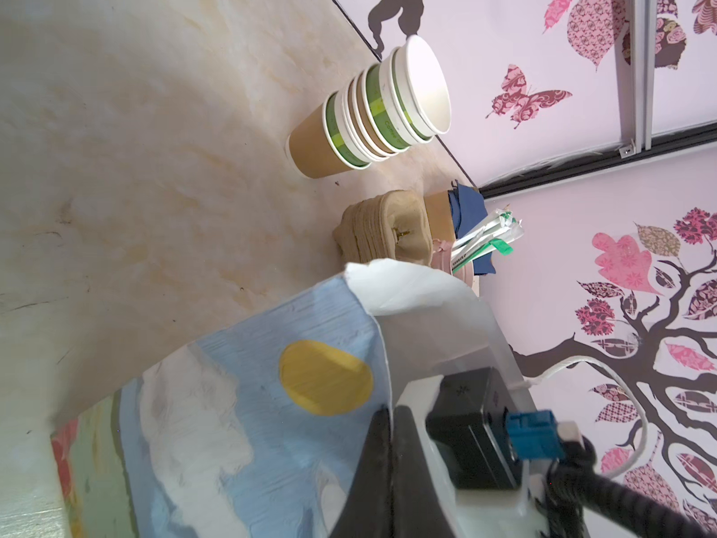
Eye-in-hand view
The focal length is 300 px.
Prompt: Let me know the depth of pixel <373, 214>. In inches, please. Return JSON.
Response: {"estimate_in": 14.2}

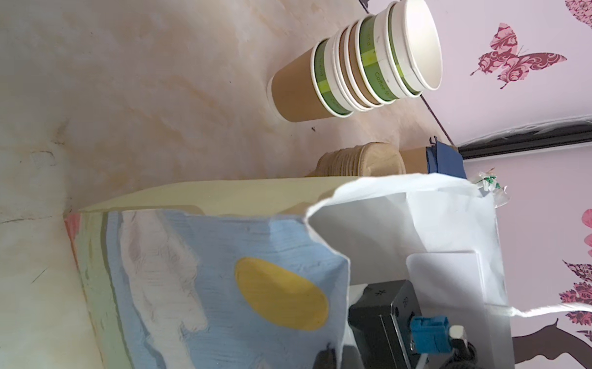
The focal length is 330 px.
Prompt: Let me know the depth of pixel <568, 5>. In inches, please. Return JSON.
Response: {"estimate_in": 21.8}

